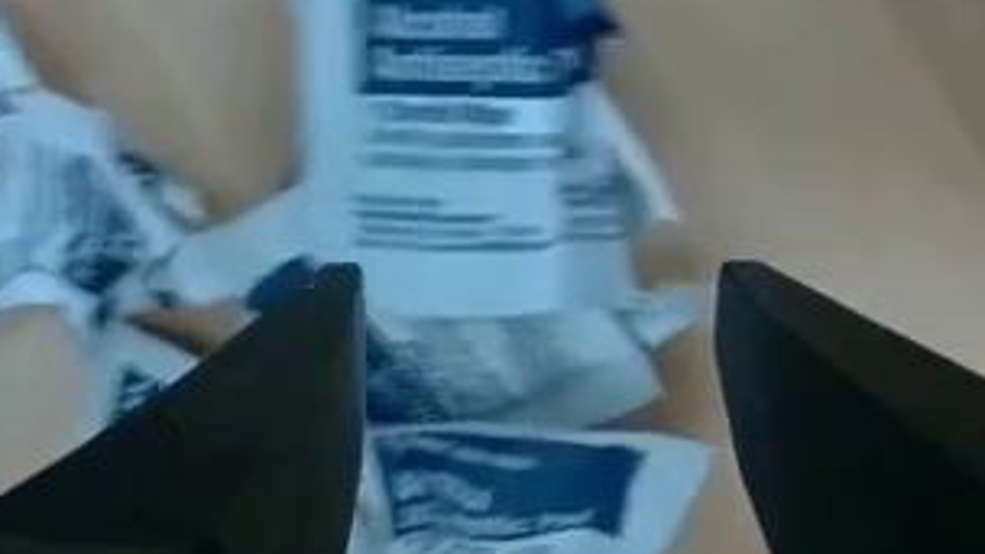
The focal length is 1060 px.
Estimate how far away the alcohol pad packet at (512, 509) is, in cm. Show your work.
Physical size ≈ 4.1 cm
Endpoints: (386, 501), (683, 520)
Apparent size = √((683 − 386)² + (520 − 501)²) = 298 px
Depth = focal length × physical size / apparent size = 1060 × 4.1 / 298 = 14.6 cm
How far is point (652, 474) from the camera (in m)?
0.140
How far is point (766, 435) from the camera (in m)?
0.093
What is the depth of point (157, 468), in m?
0.064
